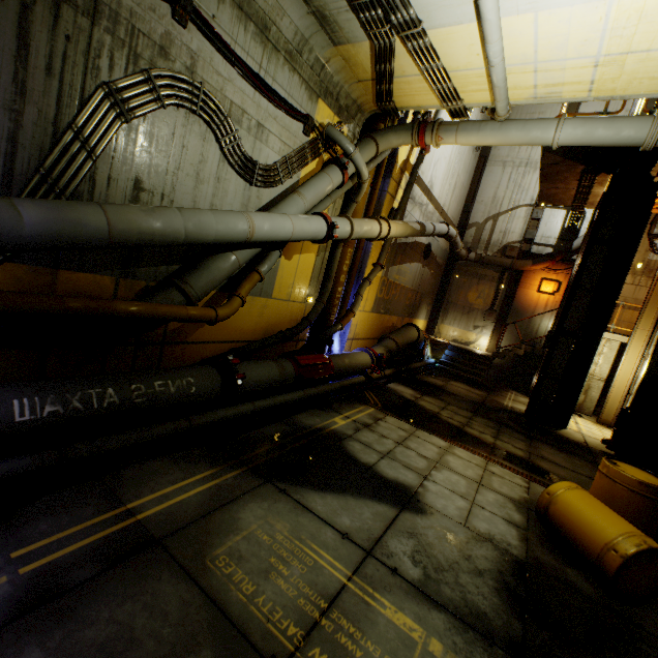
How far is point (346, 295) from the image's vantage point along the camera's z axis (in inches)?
428

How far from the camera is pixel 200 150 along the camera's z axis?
537cm

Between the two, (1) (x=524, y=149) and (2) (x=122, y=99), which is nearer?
(2) (x=122, y=99)

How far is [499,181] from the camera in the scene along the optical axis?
700 inches

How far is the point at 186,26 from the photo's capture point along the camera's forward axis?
15.2 feet

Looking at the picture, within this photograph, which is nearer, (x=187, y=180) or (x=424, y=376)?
(x=187, y=180)

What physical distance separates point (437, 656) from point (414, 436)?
177 inches

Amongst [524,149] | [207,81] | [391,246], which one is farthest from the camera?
[524,149]

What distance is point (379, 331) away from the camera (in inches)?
544

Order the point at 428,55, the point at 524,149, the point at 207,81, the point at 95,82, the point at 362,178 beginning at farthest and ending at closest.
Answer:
the point at 524,149 → the point at 362,178 → the point at 428,55 → the point at 207,81 → the point at 95,82

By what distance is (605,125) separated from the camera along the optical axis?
6.25 meters

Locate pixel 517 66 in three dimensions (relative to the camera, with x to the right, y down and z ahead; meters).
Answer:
(3.33, -4.62, 5.85)

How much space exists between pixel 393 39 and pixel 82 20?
15.5ft

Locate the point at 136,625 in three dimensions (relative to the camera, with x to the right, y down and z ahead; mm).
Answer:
(-1376, 2112, 2352)

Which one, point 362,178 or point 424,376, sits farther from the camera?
point 424,376

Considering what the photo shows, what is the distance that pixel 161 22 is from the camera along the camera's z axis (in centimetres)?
444

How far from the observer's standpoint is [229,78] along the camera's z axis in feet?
17.8

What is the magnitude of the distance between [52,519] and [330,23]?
824 cm

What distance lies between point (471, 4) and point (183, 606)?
804 centimetres

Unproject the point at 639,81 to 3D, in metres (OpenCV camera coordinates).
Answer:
(5.13, -4.09, 5.49)

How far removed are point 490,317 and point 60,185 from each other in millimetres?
18174

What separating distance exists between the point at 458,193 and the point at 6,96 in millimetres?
17671

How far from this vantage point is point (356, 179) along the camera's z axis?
28.0 ft
